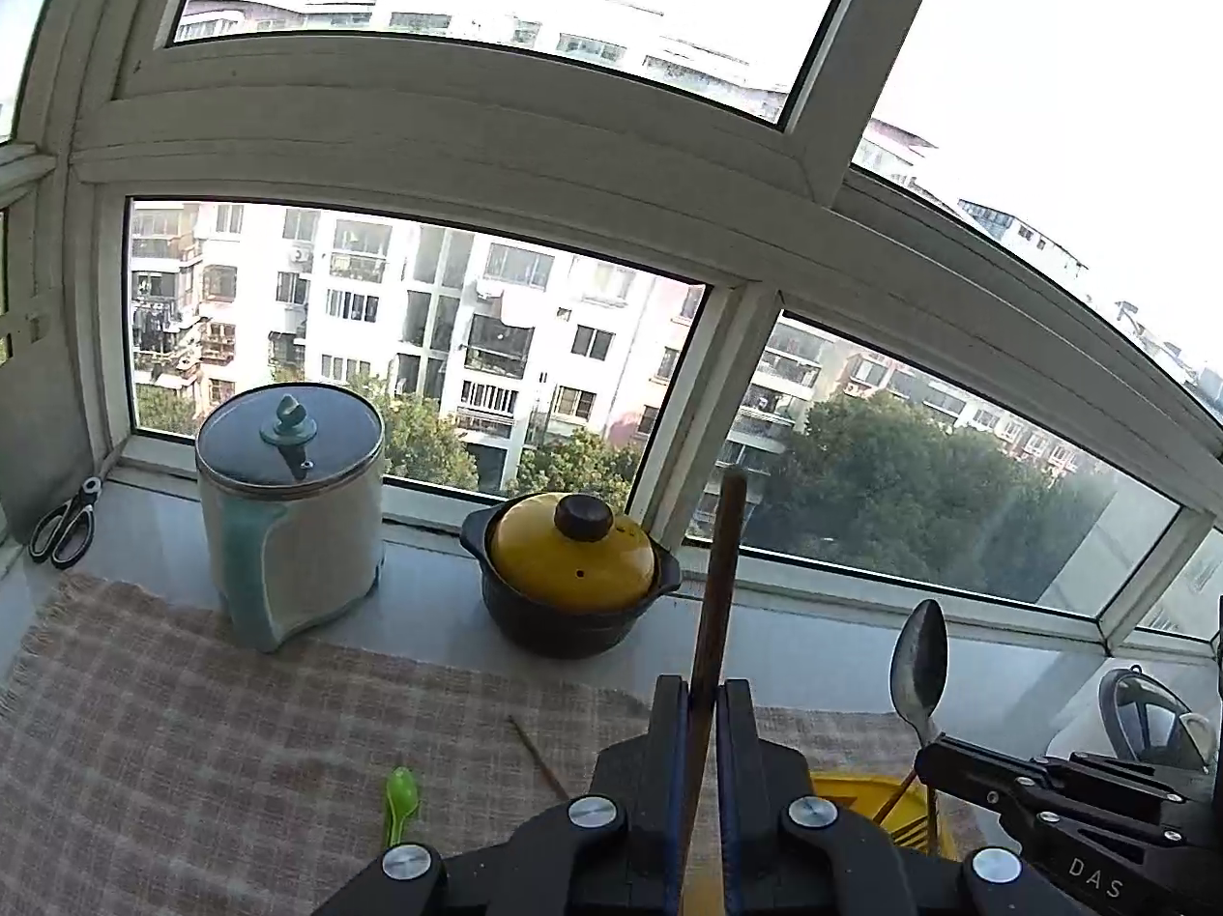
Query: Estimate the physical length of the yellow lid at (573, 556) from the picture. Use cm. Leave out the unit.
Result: 14.7
